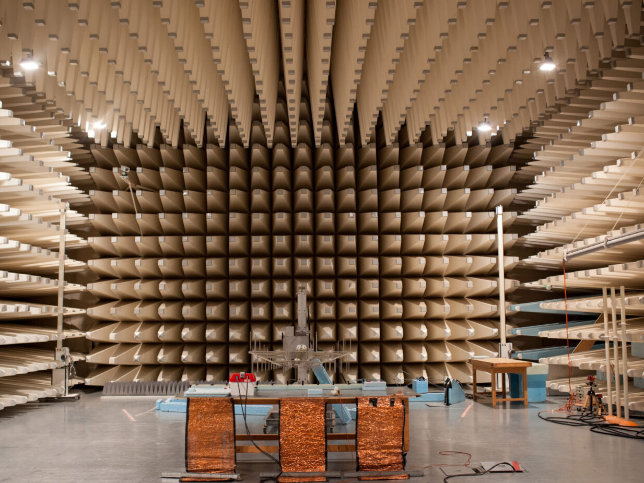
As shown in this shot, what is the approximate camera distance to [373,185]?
35.5 ft

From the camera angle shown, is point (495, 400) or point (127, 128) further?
point (127, 128)

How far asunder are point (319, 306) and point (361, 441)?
553 cm

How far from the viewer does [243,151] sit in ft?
36.0

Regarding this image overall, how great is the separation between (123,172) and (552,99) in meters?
7.10

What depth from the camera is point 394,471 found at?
4888 mm

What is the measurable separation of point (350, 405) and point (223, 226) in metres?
4.38

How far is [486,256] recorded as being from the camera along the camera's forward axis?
11.0 meters

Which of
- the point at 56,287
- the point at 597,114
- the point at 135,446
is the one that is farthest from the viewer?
the point at 56,287

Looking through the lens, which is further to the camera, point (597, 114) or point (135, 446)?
point (597, 114)

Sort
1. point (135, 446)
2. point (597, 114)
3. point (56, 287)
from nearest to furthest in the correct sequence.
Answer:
point (135, 446) < point (597, 114) < point (56, 287)

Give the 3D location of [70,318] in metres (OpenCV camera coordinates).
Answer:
(-4.60, 1.42, 11.11)

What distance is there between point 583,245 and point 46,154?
25.8 ft

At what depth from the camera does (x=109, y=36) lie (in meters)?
6.55

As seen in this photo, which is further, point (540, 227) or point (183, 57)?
point (540, 227)

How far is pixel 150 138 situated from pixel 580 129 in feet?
22.4

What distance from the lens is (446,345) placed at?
34.8 ft

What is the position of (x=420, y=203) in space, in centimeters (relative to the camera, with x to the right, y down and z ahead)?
(174, -66, 1073)

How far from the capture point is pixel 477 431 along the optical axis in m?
6.50

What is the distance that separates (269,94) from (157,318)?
171 inches

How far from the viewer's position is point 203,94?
8193mm

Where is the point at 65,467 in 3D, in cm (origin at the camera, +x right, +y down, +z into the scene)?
(-210, 186, 499)

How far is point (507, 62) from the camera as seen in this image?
753 cm
